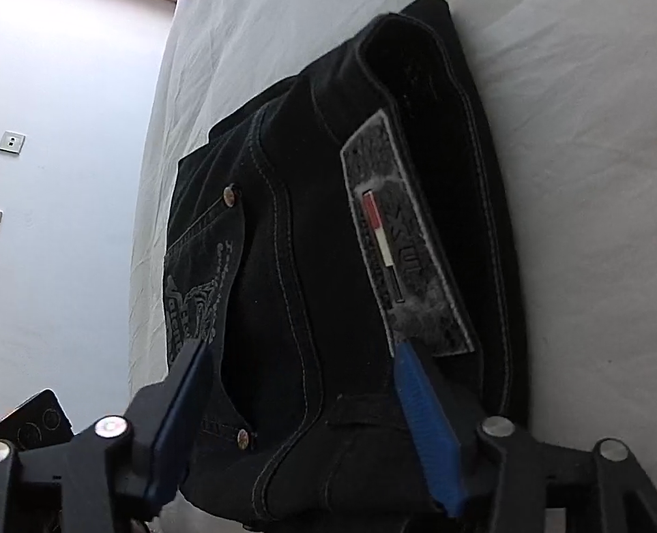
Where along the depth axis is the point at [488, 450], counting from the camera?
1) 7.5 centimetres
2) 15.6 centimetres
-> 1)
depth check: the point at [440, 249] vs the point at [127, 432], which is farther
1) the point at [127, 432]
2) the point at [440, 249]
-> 2)
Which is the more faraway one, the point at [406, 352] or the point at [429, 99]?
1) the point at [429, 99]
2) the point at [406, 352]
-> 1)
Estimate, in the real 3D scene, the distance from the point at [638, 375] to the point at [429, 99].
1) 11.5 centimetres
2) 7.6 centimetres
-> 1)
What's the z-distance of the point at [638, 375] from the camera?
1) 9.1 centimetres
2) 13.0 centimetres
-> 1)
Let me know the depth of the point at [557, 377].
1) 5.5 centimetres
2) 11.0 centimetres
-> 2)
